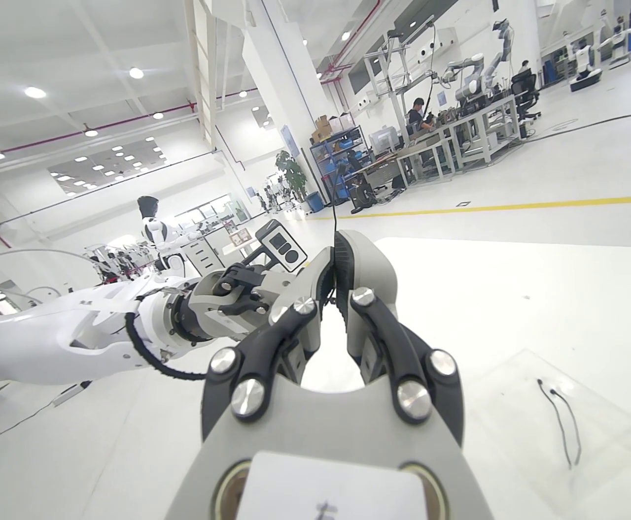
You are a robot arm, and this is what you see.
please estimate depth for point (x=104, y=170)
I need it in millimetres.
5626
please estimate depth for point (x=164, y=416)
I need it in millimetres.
1475
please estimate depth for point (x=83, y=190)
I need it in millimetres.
5437
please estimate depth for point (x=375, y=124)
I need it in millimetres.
5197
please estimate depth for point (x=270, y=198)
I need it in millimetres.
6537
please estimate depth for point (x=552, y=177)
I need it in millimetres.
2236
